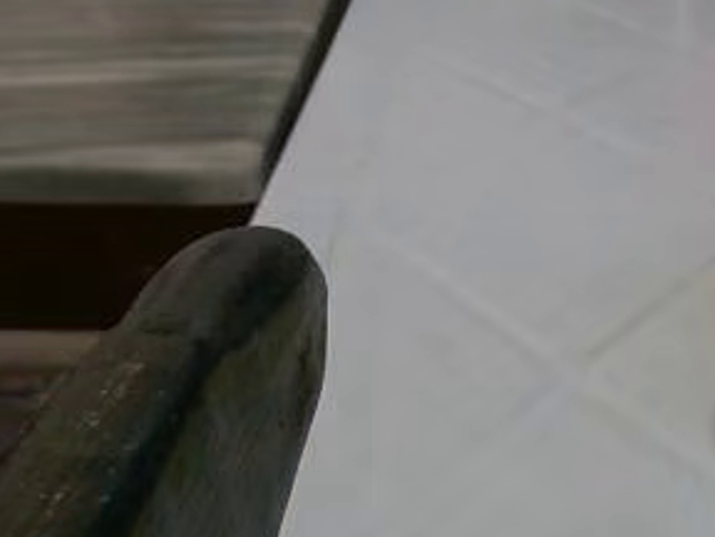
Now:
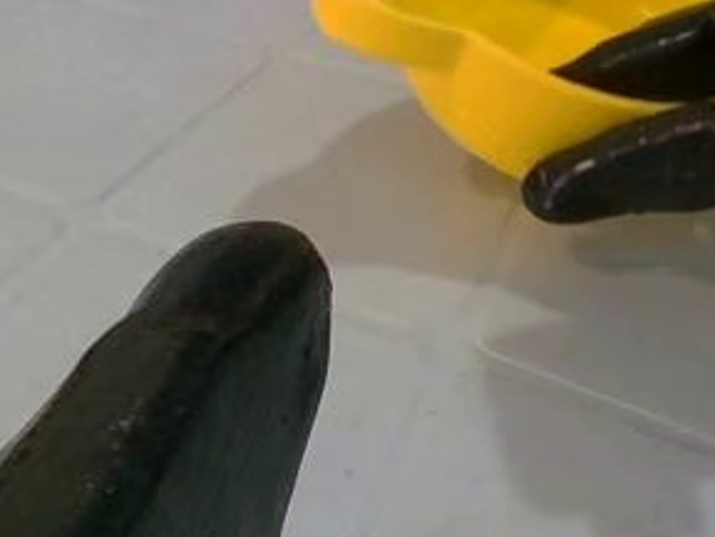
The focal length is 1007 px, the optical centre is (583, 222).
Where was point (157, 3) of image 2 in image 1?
[650, 146]
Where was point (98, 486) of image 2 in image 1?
on the gripper
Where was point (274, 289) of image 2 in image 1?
on the gripper
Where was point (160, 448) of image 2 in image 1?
on the gripper
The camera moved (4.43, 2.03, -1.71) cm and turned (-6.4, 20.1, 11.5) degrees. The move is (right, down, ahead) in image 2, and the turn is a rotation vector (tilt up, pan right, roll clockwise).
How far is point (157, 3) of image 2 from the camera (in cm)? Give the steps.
Same point in image 1: (650, 146)
Lens distortion: small
Without the rotation = (650, 146) rotated by (6.4, -20.1, -11.5) degrees = (259, 50)
Parallax in x = 259 − 157 = 102 px
Pixels from centre = 259 − 583 = -324 px
Depth = (focal length × move right − pixels from centre × move ahead) ÷ parallax = (1007 × 4.43 − (-324) × (-1.71)) ÷ 102 = (4461.01 − 554.04) ÷ 102 = 3906.97 ÷ 102 = 38.3 cm
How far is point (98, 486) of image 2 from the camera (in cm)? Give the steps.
Same point in image 1: it moves with the camera, so can't triangulate
Depth ≈ 6.0 cm
